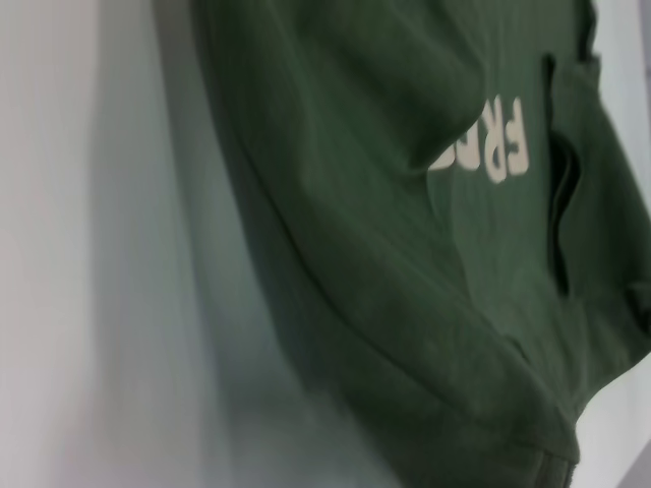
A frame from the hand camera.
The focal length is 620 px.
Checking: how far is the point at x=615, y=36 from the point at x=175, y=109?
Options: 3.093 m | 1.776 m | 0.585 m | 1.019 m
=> 0.585 m
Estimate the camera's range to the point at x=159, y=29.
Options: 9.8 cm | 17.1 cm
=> 17.1 cm
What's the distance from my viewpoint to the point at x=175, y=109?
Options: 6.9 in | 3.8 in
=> 6.9 in
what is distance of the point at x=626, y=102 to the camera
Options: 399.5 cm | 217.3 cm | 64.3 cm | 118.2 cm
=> 64.3 cm
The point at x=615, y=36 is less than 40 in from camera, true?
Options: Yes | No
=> Yes
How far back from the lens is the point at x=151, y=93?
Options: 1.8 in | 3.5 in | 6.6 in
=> 6.6 in
